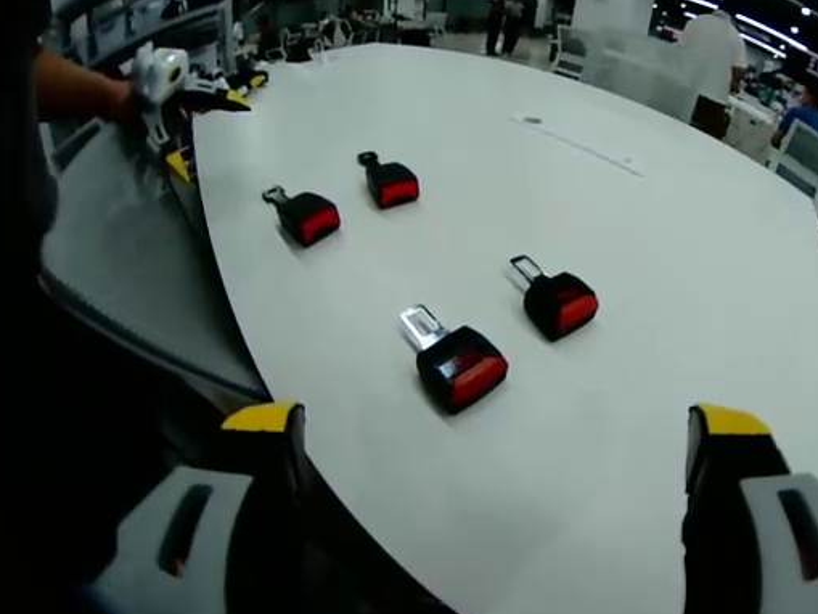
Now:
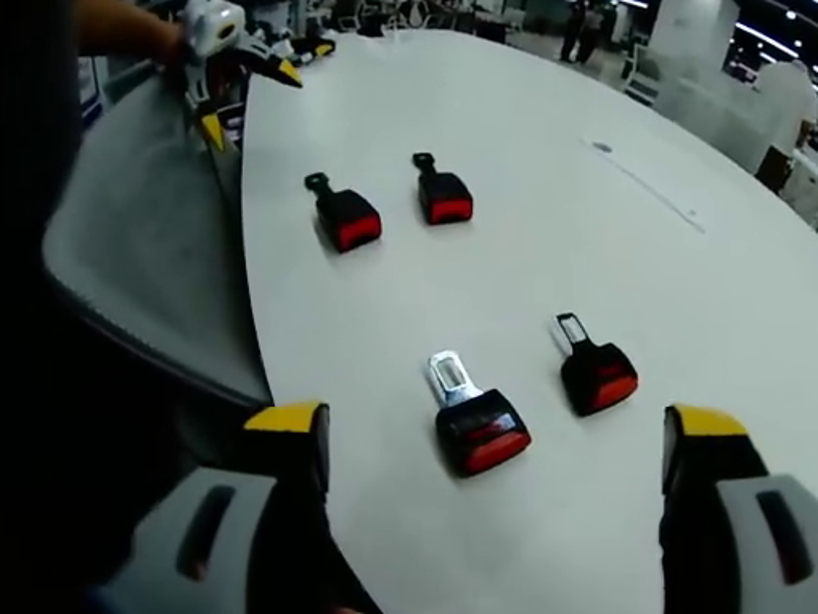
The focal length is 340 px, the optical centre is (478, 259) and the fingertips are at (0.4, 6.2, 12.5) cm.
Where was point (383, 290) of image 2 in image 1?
[348, 269]
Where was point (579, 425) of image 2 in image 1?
[551, 348]
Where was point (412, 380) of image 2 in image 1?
[387, 336]
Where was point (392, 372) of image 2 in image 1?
[368, 335]
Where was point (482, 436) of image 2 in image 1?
[462, 367]
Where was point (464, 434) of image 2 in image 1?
[445, 371]
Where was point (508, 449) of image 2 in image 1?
[488, 376]
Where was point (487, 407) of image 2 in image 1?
[461, 343]
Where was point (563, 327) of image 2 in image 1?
[518, 268]
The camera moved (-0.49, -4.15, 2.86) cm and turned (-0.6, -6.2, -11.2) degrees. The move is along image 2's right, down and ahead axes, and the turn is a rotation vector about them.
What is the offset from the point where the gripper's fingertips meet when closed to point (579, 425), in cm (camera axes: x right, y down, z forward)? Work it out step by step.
Match in image 1: (551, 348)
Lens distortion: too large to triangulate
Depth by eye ≈ 22.2 cm
Right of the camera ≈ 7.4 cm
Down from the camera ≈ 12.2 cm
Offset = (right, down, depth) - fingertips = (7.4, 12.2, 22.2) - (0.4, 6.2, 12.5) = (7.0, 6.0, 9.7) cm
Is that point where the fingertips would close? no
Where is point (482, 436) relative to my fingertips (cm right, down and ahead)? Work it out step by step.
Match in image 1: (462, 367)
Lens distortion: too large to triangulate
Depth by eye ≈ 18.5 cm
Right of the camera ≈ 0.2 cm
Down from the camera ≈ 10.6 cm
Offset = (right, down, depth) - fingertips = (0.2, 10.6, 18.5) - (0.4, 6.2, 12.5) = (-0.2, 4.4, 6.0) cm
Is that point where the fingertips would close? no
